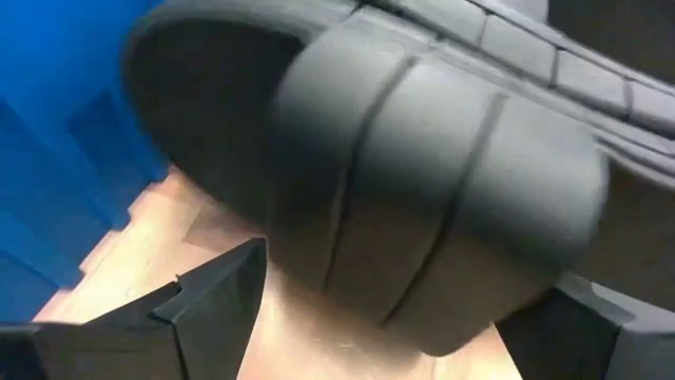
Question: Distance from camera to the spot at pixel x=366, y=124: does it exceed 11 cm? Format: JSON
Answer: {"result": false}

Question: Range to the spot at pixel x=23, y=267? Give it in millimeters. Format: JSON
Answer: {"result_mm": 133}

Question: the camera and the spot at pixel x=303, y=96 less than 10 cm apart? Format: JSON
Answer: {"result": true}

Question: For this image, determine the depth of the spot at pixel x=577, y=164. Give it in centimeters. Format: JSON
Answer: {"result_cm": 6.3}

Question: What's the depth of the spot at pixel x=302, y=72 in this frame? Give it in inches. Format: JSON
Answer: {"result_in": 2.7}

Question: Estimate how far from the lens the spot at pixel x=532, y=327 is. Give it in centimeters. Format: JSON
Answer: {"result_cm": 7.9}

